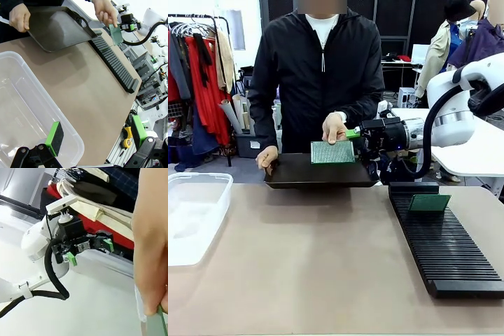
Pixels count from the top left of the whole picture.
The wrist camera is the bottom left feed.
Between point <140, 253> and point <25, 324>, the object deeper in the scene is point <25, 324>.
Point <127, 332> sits 1.91 m from the camera.
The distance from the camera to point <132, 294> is 1.87 m.
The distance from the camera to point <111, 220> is 1.77 m.
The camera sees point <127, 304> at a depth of 1.87 m.
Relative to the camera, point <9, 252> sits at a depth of 1.79 m.
